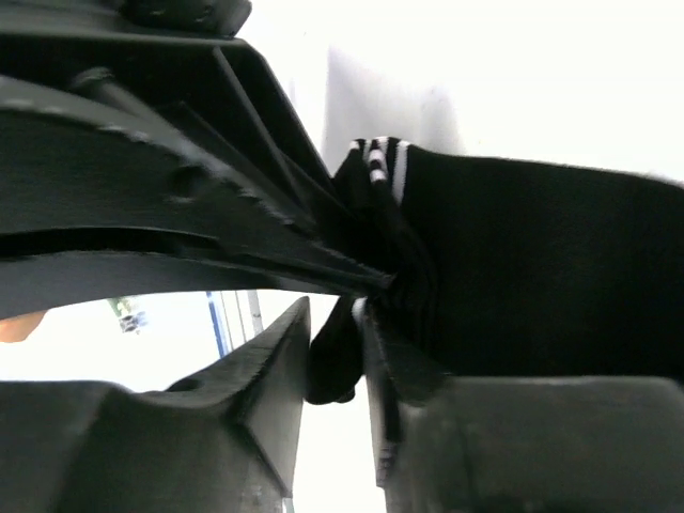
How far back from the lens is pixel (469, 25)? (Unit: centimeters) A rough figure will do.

Pixel (469, 25) sits about 10 centimeters away.

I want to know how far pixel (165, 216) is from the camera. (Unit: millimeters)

Maybe 72 millimeters.

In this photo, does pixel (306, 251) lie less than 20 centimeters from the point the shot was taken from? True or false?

true

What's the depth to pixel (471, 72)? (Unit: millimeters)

Somewhere near 103 millimeters.

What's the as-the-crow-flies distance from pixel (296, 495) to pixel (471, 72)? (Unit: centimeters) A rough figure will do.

About 31 centimeters.

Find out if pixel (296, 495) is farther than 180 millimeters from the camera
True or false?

true

